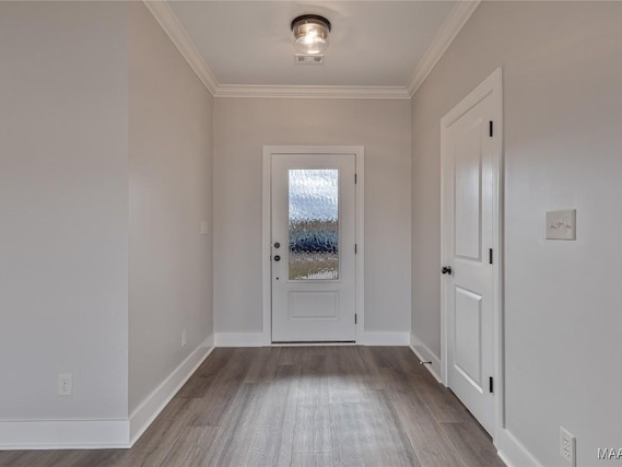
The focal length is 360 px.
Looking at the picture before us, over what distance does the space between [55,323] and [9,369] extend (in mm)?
353

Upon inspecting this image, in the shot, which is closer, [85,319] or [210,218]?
[85,319]

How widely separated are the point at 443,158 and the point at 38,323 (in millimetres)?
2834

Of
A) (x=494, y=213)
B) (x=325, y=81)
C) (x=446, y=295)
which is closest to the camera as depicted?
(x=494, y=213)

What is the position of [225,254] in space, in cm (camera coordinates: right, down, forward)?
(-88, 21, 374)

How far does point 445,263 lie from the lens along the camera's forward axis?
271cm

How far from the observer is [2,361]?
1987 mm

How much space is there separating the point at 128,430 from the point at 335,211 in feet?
8.22

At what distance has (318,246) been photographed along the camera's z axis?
373 centimetres

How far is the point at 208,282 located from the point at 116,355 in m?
1.57

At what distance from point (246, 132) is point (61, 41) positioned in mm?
1878

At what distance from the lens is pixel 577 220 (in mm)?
1332

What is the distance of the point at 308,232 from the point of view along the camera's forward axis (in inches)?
147

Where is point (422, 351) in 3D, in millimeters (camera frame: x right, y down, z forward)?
(1032, 1091, 3302)

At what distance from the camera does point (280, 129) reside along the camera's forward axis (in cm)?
372

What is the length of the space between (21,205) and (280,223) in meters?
2.15

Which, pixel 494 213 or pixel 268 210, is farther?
pixel 268 210

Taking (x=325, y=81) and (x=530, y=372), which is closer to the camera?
(x=530, y=372)

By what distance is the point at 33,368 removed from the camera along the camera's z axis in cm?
199

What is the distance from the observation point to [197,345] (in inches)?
127

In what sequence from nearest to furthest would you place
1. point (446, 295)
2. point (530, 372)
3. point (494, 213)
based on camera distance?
point (530, 372)
point (494, 213)
point (446, 295)

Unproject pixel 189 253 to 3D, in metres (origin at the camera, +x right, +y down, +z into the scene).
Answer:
(-1.01, 0.16, 3.01)

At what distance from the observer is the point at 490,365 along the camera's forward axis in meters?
2.02
